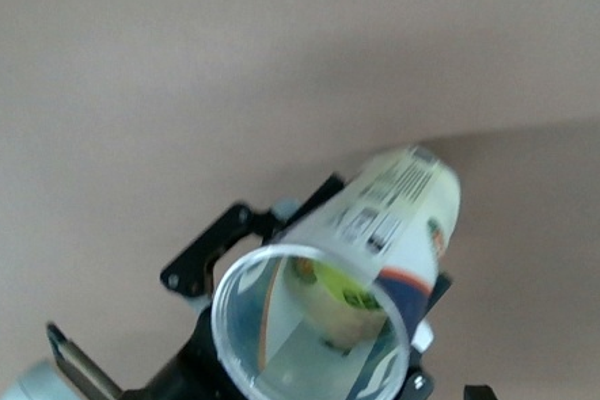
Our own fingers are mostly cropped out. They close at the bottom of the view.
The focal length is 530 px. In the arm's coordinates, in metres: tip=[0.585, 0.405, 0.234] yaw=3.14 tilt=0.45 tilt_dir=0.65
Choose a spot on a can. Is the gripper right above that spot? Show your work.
Can: at (318, 312)
Going straight down, the gripper lands at: (374, 289)
Error right in the image ≈ -0.025 m
Error up in the image ≈ -0.015 m
Image right, in the arm's axes = (cos(yaw), sin(yaw)) = (cos(3.14), sin(3.14)) = (-1.000, 0.002)
Image up, in the arm's axes = (-sin(yaw), cos(yaw)) = (-0.002, -1.000)
Move = error right × image right + error up × image up = -0.025 × (-1.000, 0.002) + (-0.015) × (-0.002, -1.000) = (0.025, 0.015) m
Target = tip + move = (0.585, 0.405) + (0.025, 0.015) = (0.610, 0.420) m
Distance to move = √(0.025² + 0.015²) = 0.029 m
Lined up (within 0.02 m)? 0.029 ≥ 0.02, so no
